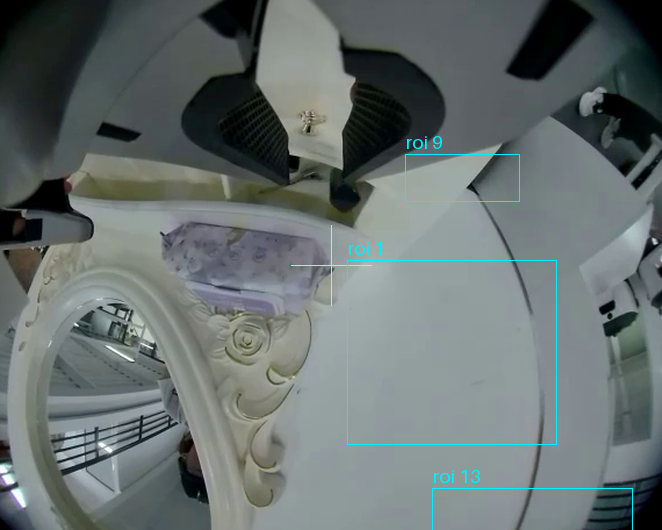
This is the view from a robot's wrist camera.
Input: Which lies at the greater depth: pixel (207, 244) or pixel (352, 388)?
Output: pixel (352, 388)
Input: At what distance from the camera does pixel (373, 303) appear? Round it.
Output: 30 centimetres
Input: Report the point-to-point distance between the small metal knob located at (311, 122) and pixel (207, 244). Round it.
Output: 15 centimetres
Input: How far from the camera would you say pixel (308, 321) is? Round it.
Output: 24 centimetres
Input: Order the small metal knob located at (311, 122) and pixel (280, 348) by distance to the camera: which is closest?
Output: the small metal knob located at (311, 122)
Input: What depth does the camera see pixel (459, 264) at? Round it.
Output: 43 centimetres
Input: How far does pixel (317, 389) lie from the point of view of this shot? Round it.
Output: 21 centimetres
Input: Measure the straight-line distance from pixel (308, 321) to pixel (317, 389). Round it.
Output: 10 centimetres
